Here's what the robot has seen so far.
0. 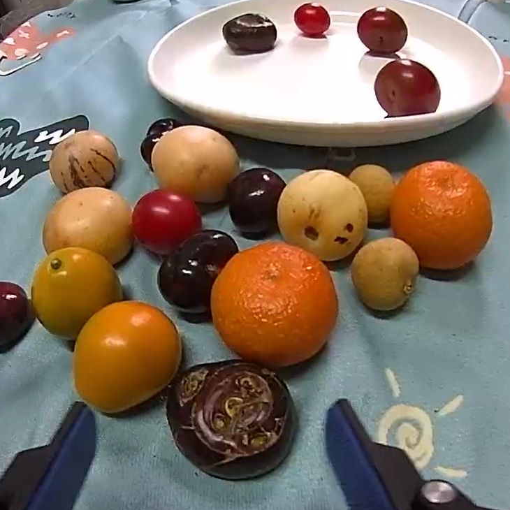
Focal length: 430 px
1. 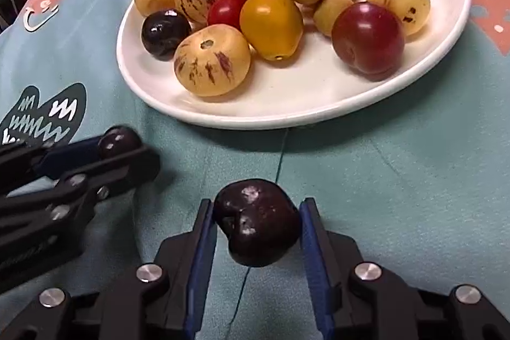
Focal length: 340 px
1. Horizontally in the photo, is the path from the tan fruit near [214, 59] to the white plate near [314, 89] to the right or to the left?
right
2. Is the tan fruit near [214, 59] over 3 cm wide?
yes
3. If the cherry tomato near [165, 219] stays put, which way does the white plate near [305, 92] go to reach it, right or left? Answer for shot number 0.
left
